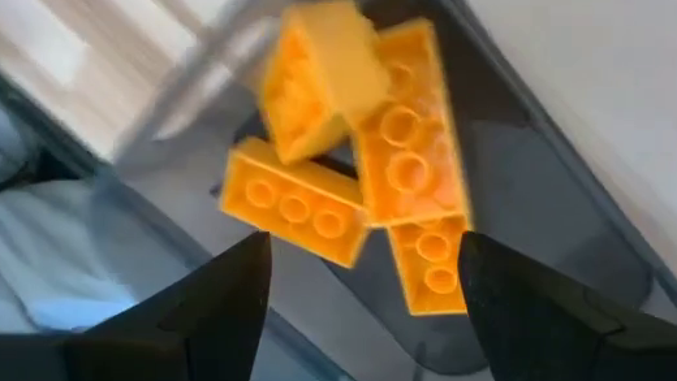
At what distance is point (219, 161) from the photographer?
0.21m

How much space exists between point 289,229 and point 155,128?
92 mm

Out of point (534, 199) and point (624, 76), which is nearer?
point (624, 76)

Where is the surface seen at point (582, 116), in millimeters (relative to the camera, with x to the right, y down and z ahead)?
(91, -28, 158)

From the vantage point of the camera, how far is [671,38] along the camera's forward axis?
0.458 ft

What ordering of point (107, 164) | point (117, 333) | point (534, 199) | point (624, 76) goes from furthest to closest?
point (107, 164) → point (534, 199) → point (624, 76) → point (117, 333)

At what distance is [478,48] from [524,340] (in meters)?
0.11

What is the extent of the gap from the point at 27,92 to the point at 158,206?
91 mm

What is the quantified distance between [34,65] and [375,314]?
220 mm

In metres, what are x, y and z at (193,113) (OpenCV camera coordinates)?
(-0.070, -0.037, 0.199)

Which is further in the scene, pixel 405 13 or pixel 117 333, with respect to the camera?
pixel 405 13

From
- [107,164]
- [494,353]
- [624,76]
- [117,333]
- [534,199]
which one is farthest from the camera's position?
[107,164]

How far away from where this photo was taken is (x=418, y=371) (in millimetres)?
230

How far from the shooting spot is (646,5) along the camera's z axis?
0.14 meters

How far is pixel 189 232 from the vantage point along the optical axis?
0.24 meters

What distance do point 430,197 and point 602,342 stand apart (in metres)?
0.09

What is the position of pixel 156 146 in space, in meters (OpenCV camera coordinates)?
(-0.094, -0.023, 0.214)

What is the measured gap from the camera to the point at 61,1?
187 millimetres

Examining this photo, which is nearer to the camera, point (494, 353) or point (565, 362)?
point (565, 362)

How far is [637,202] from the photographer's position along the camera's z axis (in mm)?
168

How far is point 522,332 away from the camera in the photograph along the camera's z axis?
0.256 ft

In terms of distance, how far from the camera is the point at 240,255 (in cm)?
8.9

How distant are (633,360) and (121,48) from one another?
21.4 cm
